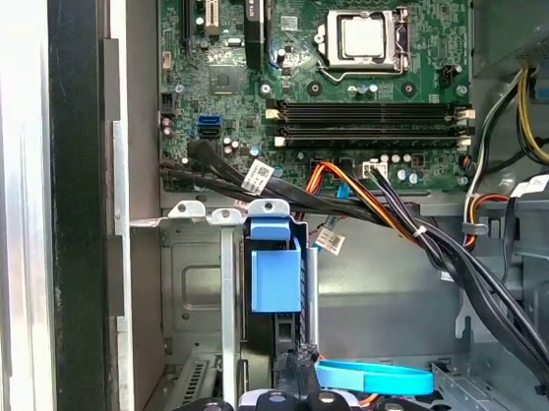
1. How far is the spot at pixel [476, 38] from where the picture was taken? Measure in mm. Return JSON.
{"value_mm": 322}
2. How far is the metal cage at [192, 273] from where the picture was taken? Measure in mm. Return JSON.
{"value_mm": 315}
3. How far is the disk at [275, 273] from where the picture was taken? Measure in mm. Return JSON.
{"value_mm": 163}
4. How far is the spot at pixel [422, 125] from where the picture was taken? Measure in mm. Return JSON.
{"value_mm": 307}
5. How far is the spot at pixel [419, 381] from where the picture was taken? Measure in mm. Return JSON.
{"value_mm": 164}
6. How far is the spot at pixel [95, 388] from where the picture was taken? Measure in mm. Return JSON.
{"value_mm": 142}
7. the camera and the spot at pixel [482, 110] more than 500 millimeters apart? Return JSON.
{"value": false}
